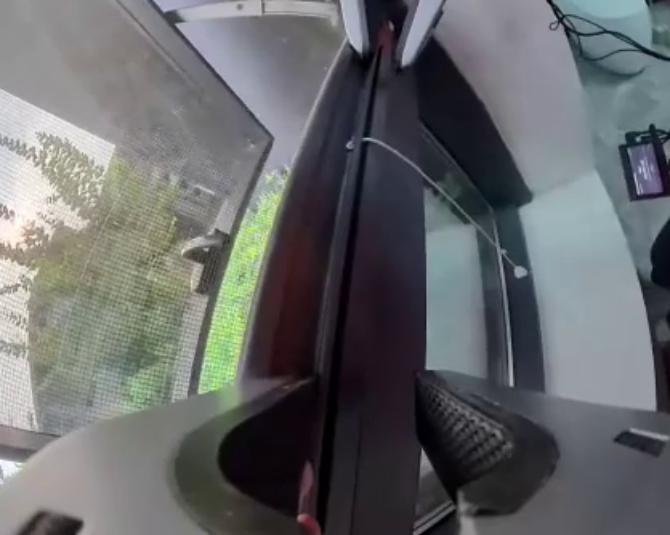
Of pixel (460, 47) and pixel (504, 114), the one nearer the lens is pixel (460, 47).
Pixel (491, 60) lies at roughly 329 mm from the camera.
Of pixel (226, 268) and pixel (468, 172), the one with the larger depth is pixel (468, 172).
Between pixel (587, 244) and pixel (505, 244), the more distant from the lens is pixel (505, 244).
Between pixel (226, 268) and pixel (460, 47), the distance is 621 mm.
